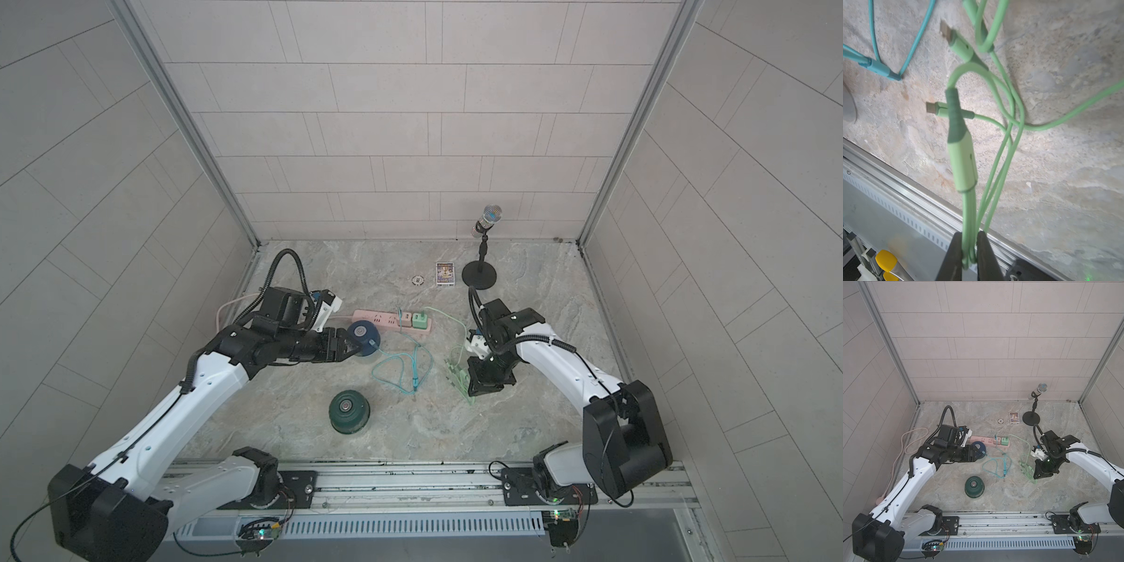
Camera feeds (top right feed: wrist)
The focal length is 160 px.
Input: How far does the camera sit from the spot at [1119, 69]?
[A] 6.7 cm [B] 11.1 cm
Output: [B] 11.1 cm
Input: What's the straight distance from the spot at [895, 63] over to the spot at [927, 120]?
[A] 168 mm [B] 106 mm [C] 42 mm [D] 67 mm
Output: [D] 67 mm
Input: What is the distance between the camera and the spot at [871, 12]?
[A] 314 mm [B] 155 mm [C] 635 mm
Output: [B] 155 mm
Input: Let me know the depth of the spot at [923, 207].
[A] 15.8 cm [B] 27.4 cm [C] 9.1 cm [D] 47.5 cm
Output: [B] 27.4 cm
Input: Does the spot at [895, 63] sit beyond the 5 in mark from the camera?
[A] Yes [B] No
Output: [A] Yes
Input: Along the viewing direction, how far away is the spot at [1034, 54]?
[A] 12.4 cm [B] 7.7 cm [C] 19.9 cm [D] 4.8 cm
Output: [A] 12.4 cm
